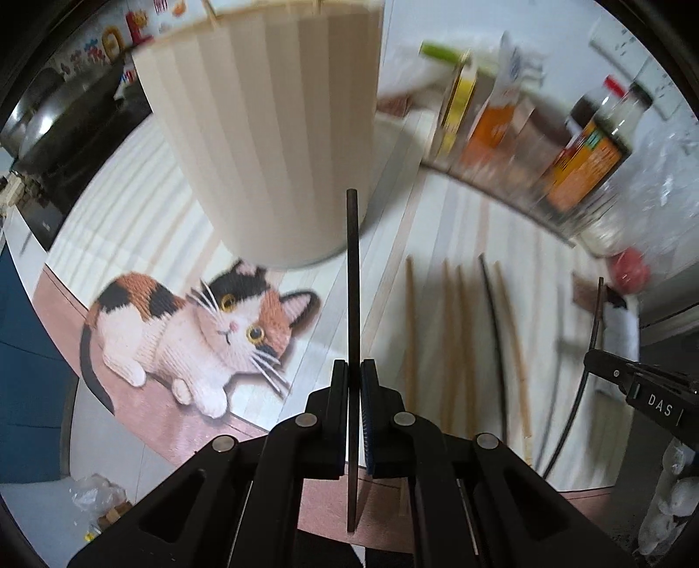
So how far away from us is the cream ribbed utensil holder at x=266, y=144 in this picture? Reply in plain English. The cream ribbed utensil holder at x=266, y=144 sits 11.3 cm from the camera.
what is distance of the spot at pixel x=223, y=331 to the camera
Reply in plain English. In this image, the depth of the spot at pixel x=223, y=331 is roughly 20.6 cm.
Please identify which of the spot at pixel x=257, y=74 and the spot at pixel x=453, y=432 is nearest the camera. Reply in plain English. Comparing how far the spot at pixel x=257, y=74 and the spot at pixel x=453, y=432 are from the camera, the nearer is the spot at pixel x=257, y=74.
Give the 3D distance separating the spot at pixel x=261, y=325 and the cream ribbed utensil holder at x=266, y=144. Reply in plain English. The real-world distance between the spot at pixel x=261, y=325 and the cream ribbed utensil holder at x=266, y=144 is approximately 14.3 cm.
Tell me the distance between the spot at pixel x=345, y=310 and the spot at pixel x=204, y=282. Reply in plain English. Straight-line distance, the spot at pixel x=345, y=310 to the spot at pixel x=204, y=282: 13.2 cm.
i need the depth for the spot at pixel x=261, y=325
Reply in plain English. The spot at pixel x=261, y=325 sits 21.0 cm from the camera.
